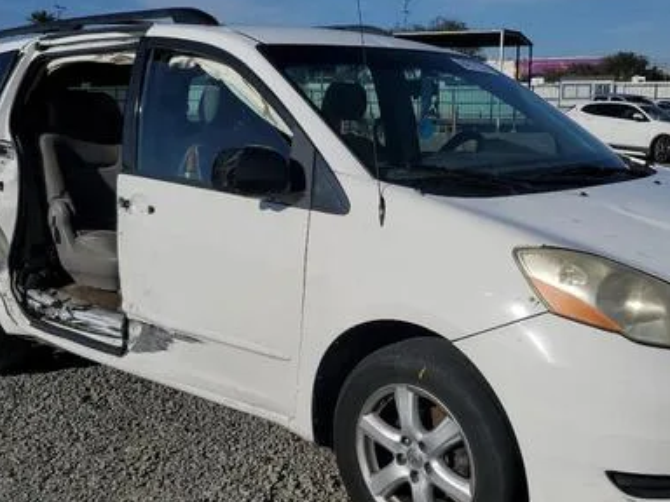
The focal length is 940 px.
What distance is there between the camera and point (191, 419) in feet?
14.5

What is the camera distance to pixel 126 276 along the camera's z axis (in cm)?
404

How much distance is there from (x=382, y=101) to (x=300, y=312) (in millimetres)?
979

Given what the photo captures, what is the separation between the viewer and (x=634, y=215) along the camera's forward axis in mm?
3211

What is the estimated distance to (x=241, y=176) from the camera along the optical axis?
3.27m

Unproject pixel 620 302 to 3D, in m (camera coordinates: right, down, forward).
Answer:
(0.83, 0.15, 2.69)

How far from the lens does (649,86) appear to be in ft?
235

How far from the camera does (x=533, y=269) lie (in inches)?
109

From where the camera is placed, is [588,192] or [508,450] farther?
[588,192]

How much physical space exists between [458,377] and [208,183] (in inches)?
54.4

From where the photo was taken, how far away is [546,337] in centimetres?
265

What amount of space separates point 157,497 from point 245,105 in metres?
1.57

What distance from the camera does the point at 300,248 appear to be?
3289mm

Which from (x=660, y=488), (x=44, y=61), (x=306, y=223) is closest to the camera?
(x=660, y=488)

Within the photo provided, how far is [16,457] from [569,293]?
8.49 feet

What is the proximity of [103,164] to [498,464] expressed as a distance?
3.42m

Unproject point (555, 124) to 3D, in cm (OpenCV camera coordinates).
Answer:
(101, -58, 429)

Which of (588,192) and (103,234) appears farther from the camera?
(103,234)

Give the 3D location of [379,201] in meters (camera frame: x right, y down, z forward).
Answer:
(0.15, -0.16, 3.12)

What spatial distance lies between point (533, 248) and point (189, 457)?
192cm

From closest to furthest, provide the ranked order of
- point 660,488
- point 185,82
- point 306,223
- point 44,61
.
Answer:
point 660,488
point 306,223
point 185,82
point 44,61

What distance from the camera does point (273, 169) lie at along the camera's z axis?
10.8ft

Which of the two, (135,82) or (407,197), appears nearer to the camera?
(407,197)
